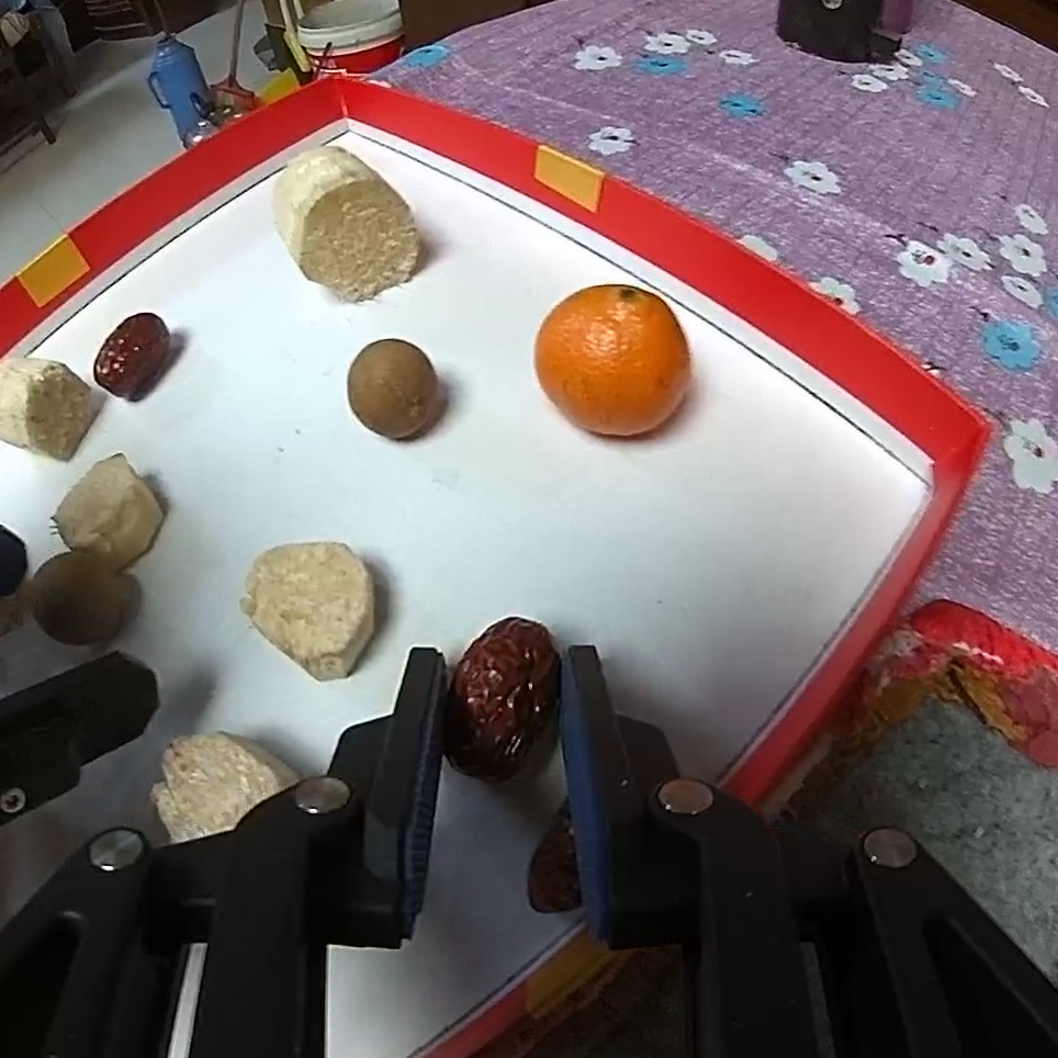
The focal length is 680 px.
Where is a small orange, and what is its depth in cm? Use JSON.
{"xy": [611, 353], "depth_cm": 13.6}
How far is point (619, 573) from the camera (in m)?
0.140
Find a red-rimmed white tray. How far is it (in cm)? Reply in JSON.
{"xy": [733, 556], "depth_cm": 14.0}
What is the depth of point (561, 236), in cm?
19.4
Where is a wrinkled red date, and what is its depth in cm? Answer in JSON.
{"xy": [130, 359], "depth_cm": 17.1}
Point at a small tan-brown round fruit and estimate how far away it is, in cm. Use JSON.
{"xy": [392, 379], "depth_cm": 14.7}
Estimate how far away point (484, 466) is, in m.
0.156
